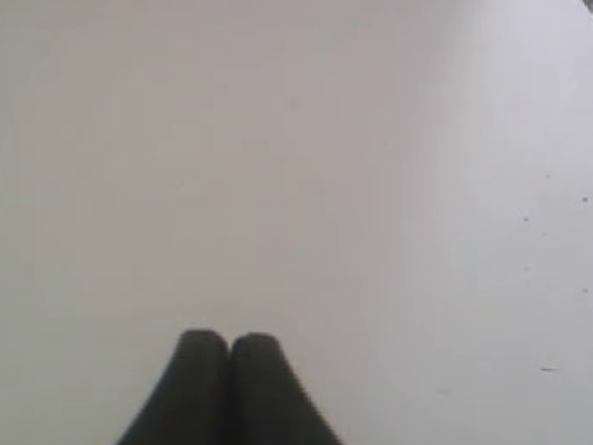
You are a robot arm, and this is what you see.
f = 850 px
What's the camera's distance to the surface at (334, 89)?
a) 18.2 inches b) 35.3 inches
a
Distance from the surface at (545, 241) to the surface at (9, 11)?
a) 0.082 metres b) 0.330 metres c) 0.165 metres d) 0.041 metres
b
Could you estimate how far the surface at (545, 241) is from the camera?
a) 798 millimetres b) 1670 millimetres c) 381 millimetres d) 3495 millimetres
c
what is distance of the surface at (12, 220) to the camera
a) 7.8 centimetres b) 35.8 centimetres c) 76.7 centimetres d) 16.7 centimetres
b
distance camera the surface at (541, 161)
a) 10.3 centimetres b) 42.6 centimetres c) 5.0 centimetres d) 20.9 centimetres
b
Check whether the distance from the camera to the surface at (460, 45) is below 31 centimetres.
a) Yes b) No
b
